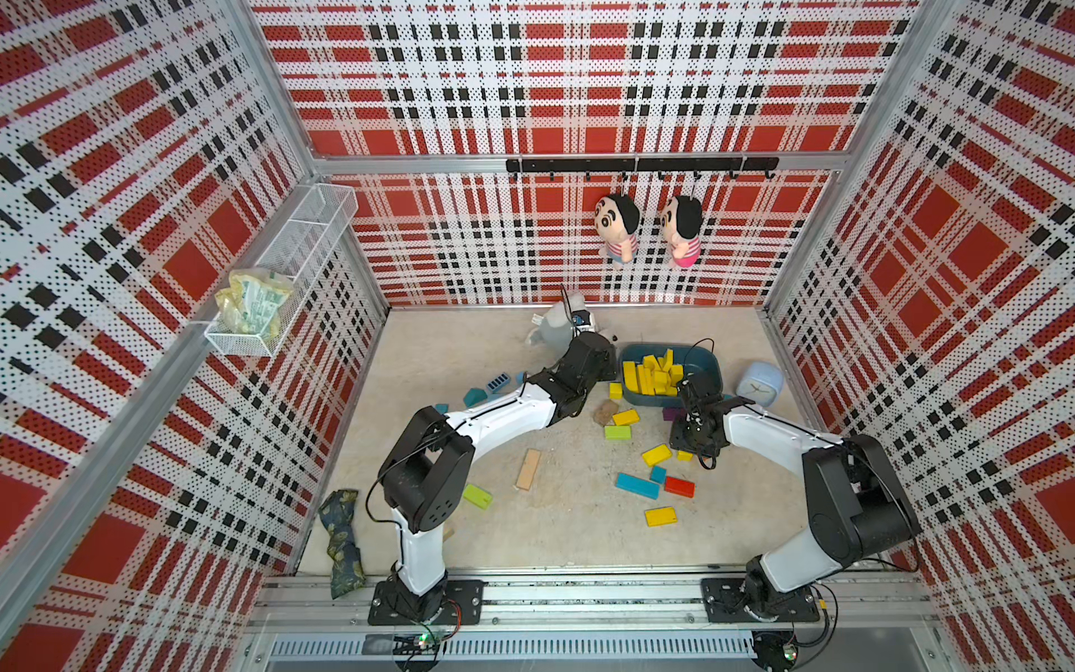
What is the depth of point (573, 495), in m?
0.883
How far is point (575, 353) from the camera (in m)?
0.678
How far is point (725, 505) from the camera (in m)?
0.870
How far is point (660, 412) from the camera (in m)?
1.010
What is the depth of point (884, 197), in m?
0.848
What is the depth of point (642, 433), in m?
0.976
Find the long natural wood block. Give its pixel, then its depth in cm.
(525, 481), 89.2 cm
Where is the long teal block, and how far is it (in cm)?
(631, 484), 89.2 cm
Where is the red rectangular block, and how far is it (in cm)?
(685, 489), 88.6 cm
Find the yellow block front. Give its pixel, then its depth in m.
(662, 516), 0.846 m
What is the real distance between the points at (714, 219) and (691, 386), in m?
0.523
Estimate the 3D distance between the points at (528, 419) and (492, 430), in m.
0.074
